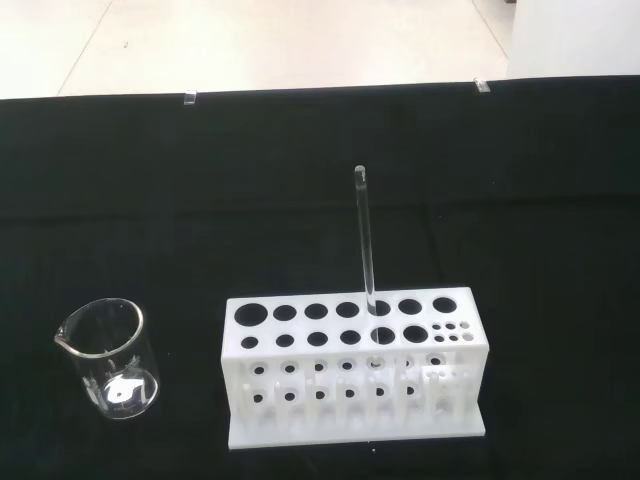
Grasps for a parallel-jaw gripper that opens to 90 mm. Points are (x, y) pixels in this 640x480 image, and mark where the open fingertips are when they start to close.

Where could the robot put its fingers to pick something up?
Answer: [[55, 369], [157, 329]]

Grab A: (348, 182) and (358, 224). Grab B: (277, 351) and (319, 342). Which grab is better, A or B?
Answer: A

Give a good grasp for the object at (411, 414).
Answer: [[338, 211], [387, 201]]

